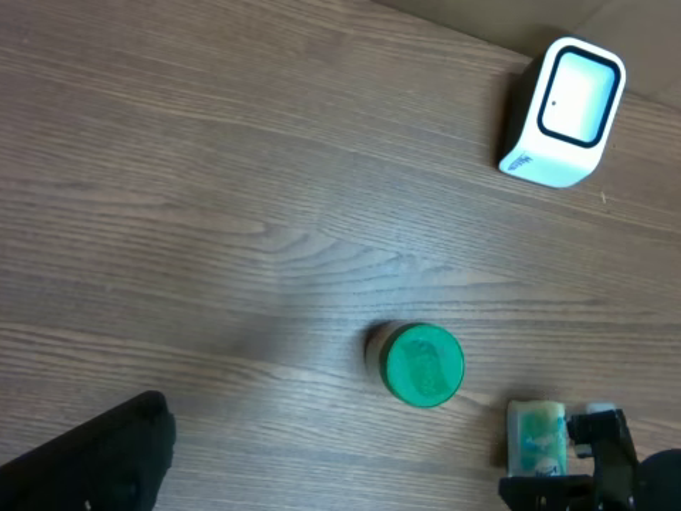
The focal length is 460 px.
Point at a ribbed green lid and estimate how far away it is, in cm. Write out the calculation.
Pixel: (422, 361)
Edges: (382, 365), (464, 365)
Size in the image = 464 - 382 = 82 px
True size ≈ 6.8 cm
Distance from the camera = focal length · true size / size in the image = 460 · 6.8 / 82 = 38.1 cm
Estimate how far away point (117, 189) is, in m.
0.399
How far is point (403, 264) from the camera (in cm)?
46.0
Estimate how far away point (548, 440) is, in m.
0.433
